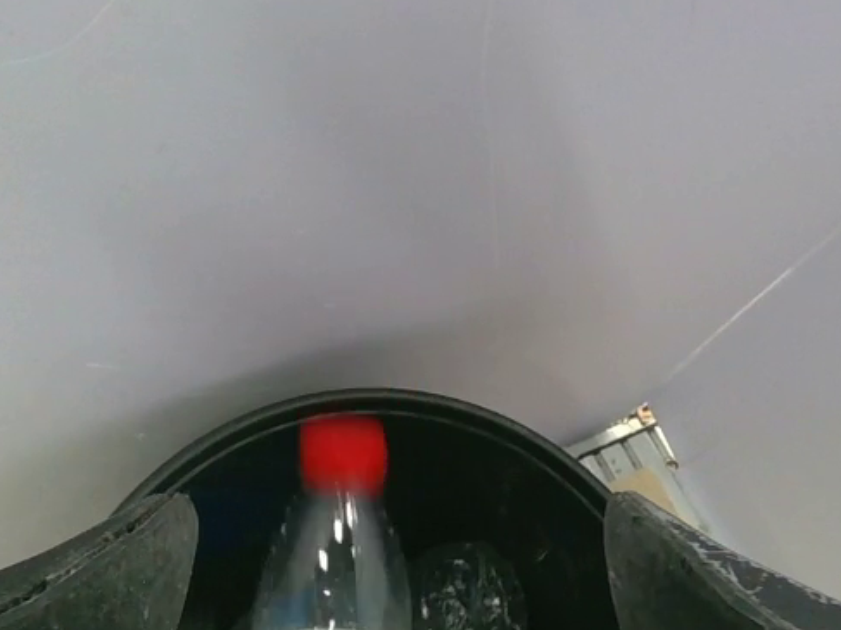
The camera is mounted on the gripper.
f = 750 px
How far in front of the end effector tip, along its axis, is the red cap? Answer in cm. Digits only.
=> 8.7
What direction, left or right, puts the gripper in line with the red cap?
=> left
